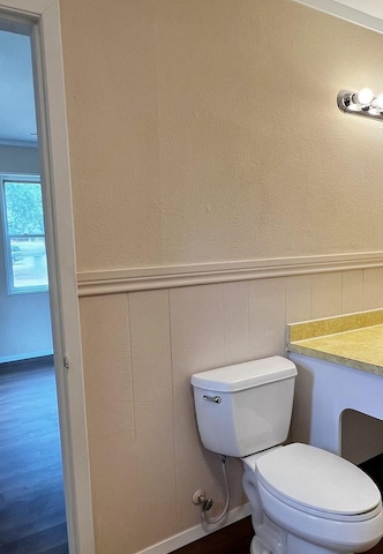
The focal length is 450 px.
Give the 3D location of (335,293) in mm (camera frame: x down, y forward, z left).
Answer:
(82, 2163, -722)

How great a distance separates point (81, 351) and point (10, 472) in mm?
1455

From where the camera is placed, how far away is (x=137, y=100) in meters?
1.64

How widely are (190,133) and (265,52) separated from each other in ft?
1.69

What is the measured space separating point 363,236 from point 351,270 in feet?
0.66

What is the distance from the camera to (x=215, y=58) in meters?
1.76

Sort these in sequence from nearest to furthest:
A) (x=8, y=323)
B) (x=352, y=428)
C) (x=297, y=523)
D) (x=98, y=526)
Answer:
(x=297, y=523)
(x=98, y=526)
(x=352, y=428)
(x=8, y=323)

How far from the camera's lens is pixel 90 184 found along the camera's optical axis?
1.59m

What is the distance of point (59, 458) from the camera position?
2804mm

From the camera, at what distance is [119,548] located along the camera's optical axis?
175cm

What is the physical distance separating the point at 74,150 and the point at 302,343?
1219 mm

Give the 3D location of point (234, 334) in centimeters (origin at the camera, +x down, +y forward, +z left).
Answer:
(24, 191, -19)

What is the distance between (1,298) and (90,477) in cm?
377

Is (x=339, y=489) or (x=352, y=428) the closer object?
(x=339, y=489)

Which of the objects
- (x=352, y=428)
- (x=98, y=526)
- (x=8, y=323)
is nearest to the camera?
(x=98, y=526)

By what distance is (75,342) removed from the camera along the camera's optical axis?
1592 millimetres

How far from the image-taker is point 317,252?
209 cm

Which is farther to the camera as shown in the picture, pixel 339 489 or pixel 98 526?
pixel 98 526

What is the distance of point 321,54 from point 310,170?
0.52 metres

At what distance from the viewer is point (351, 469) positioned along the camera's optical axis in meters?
1.57

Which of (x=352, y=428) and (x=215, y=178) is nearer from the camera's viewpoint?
(x=215, y=178)

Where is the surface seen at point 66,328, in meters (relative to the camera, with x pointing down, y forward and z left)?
(0.17, 1.57, 0.40)

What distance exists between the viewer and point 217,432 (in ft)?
5.77
